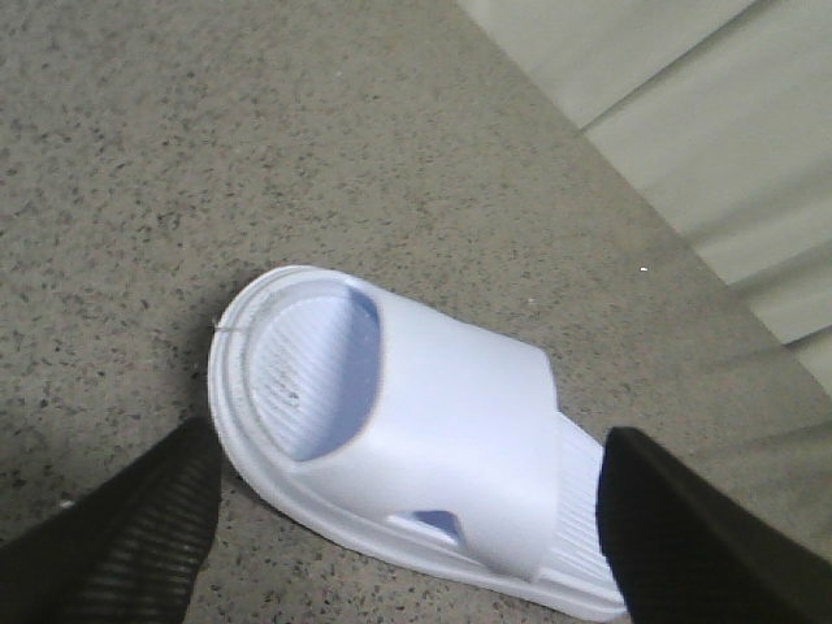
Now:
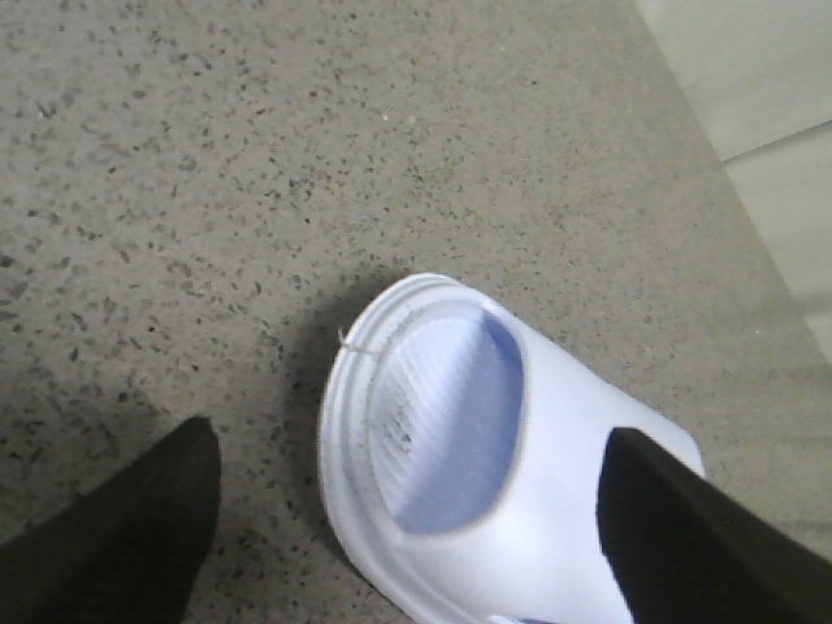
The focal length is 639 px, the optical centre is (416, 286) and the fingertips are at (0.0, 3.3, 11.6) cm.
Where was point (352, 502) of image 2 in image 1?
[247, 445]
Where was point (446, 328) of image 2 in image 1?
[316, 306]
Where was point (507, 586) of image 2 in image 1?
[390, 488]
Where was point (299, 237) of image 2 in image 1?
[175, 258]
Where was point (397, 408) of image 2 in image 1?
[279, 373]
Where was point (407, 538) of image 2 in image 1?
[299, 466]
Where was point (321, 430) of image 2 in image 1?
[210, 397]
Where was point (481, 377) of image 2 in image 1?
[361, 342]
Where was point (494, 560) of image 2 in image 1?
[373, 468]
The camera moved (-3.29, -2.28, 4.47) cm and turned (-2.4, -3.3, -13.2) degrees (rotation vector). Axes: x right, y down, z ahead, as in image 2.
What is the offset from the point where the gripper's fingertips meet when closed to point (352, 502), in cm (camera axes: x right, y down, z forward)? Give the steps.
In image 1: (247, 445)
Lens distortion: small
Without the rotation = (247, 445) rotated by (2.4, 3.3, 13.2) degrees = (259, 377)
Disparity in y = 377 − 502 = -125 px
Pixels from centre = 377 − 286 = 91 px
Depth = (focal length × move down − pixels from centre × move ahead) ÷ disparity = (639 × (-2.28) − 91 × 4.47) ÷ (-125) = (-1456.92 − 406.77) ÷ (-125) = -1863.69 ÷ (-125) = 14.9 cm
Right of the camera = (x − centre x) × depth ÷ focal length = (352 − 416) × 14.9 ÷ 639 = -1.5 cm
Down from the camera = (y − centre y) × depth ÷ focal length = (502 − 286) × 14.9 ÷ 639 = 5.0 cm
From the fingertips = (right, down, depth) − fingertips = (-1.5, 5.0, 14.9) − (0.0, 3.3, 11.6) = (-1.5, 1.7, 3.3) cm
If I closed now, would that point be between the fingertips? no
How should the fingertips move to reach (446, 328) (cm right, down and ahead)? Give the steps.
In image 1: (316, 306)
Lens distortion: small
Without the rotation = (316, 306) rotated by (2.4, 3.3, 13.2) degrees = (354, 260)
Disparity in x = 354 − 446 = -92 px
Pixels from centre = 354 − 416 = -62 px
Depth = (focal length × move right − pixels from centre × move ahead) ÷ disparity = (639 × (-3.29) − (-62) × 4.47) ÷ (-92) = (-2102.31 − (-277.14)) ÷ (-92) = -1825.17 ÷ (-92) = 19.8 cm
Right of the camera = (x − centre x) × depth ÷ focal length = (446 − 416) × 19.8 ÷ 639 = 0.9 cm
Down from the camera = (y − centre y) × depth ÷ focal length = (328 − 286) × 19.8 ÷ 639 = 1.3 cm
From the fingertips = (right, down, depth) − fingertips = (0.9, 1.3, 19.8) − (0.0, 3.3, 11.6) = (0.9, -2.0, 8.2) cm
If I closed now, would that point be between the fingertips? no
